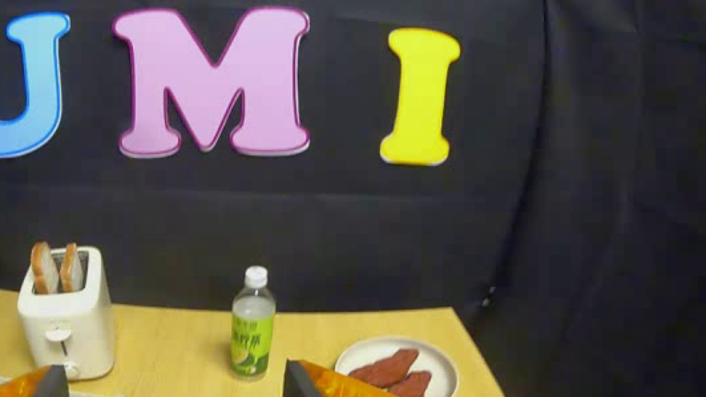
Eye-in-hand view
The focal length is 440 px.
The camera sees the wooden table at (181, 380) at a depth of 56.0 centimetres.
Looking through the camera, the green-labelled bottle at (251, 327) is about 55.1 centimetres away.
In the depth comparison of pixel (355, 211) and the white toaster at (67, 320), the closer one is the white toaster at (67, 320).
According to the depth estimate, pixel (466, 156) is 92.5 centimetres from the camera.
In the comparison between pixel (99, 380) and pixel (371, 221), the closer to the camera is pixel (99, 380).
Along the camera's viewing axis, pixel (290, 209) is 83.1 centimetres out.
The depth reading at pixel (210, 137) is 74.1 centimetres.
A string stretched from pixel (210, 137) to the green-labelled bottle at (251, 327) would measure 39.7 centimetres.
